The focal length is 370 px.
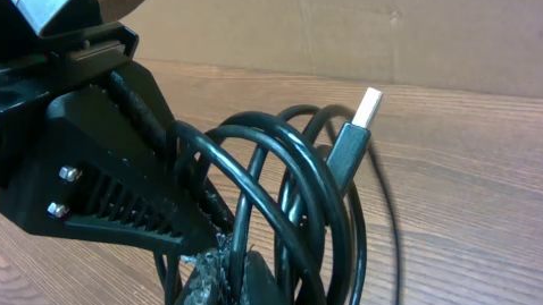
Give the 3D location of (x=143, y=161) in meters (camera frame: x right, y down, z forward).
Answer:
(-0.045, 0.003, 0.126)

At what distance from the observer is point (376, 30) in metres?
0.570

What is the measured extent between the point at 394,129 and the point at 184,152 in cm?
46.4

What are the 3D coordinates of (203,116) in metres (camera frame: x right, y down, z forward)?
(-0.130, -0.070, 0.692)

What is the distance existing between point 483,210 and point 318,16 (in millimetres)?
372

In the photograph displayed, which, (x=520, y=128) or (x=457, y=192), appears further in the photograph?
(x=520, y=128)

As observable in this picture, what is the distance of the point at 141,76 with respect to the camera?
5.67 inches

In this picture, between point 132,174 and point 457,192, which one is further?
point 457,192

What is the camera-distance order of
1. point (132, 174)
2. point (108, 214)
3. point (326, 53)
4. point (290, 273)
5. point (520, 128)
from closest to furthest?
point (290, 273) → point (132, 174) → point (108, 214) → point (520, 128) → point (326, 53)

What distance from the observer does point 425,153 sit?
0.506m

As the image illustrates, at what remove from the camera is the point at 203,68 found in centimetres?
82.9

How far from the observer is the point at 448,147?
503mm

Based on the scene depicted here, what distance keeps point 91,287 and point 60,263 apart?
82mm

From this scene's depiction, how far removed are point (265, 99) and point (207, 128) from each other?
120 millimetres

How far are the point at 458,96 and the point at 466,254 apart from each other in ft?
0.847

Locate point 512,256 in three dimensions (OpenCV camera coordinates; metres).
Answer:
(0.239, 0.103, 0.391)

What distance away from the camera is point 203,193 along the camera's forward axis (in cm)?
14.3

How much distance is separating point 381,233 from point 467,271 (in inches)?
3.55

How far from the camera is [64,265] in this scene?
520mm

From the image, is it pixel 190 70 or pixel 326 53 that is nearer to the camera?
pixel 326 53

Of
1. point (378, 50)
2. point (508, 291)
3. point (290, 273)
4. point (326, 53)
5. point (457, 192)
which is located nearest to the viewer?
point (290, 273)

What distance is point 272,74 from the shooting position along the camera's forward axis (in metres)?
0.735

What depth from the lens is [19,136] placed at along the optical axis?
108 millimetres
